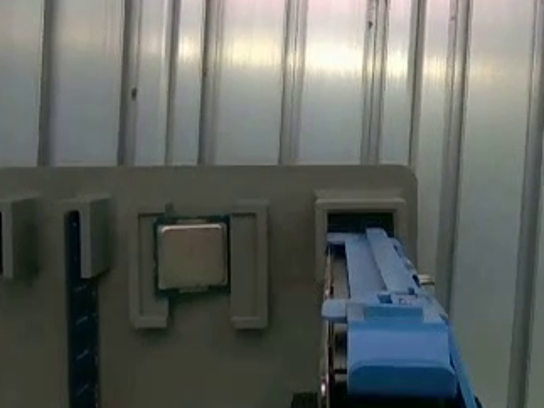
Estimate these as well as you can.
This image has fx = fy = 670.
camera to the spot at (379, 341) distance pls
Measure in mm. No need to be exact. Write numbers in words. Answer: one hundred nineteen millimetres
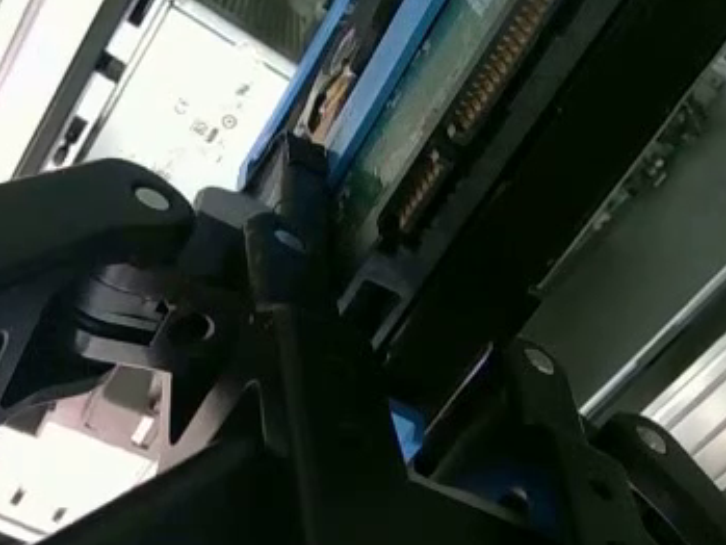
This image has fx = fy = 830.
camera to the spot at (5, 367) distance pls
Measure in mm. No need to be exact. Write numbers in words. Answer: ninety-three millimetres
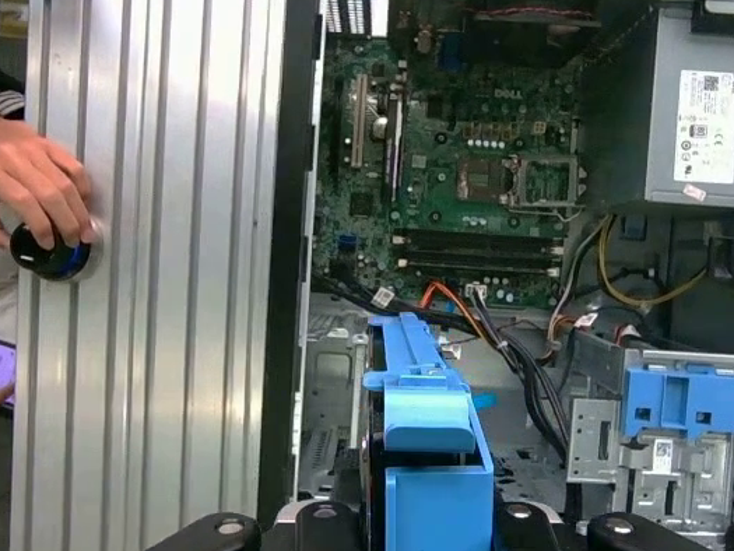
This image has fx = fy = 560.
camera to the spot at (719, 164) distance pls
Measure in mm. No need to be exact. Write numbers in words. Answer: three hundred eighty-two millimetres
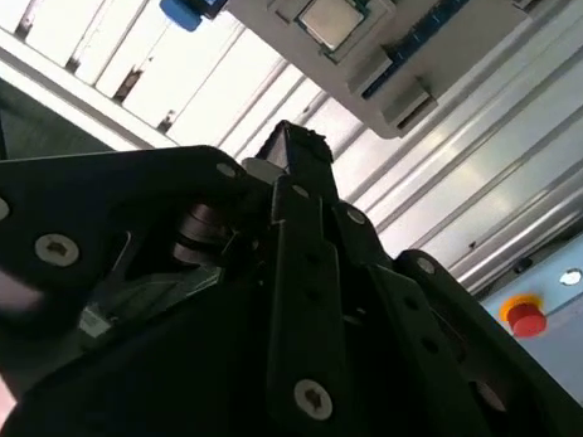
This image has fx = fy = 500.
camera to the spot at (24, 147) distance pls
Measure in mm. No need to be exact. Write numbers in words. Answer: one thousand three hundred seven millimetres
